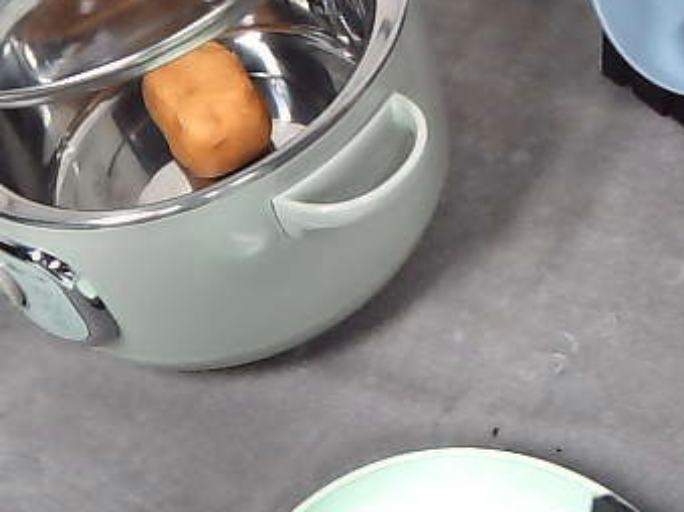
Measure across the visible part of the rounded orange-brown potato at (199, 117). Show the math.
Real size ≈ 5.4 cm
Edges: (163, 137), (258, 87)
Size in the image = sqrt((258 - 163)^2 + (137 - 87)^2) = 107 px
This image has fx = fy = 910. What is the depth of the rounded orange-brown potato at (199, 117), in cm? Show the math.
Distance from the camera = focal length * real size / size in the image = 910 * 5.4 / 107 = 45.9 cm
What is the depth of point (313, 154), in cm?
36.4
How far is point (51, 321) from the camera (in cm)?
43.0
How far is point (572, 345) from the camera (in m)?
0.42
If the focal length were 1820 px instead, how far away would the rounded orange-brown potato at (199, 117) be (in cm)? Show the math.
Distance from the camera = focal length * real size / size in the image = 1820 * 5.4 / 107 = 91.9 cm
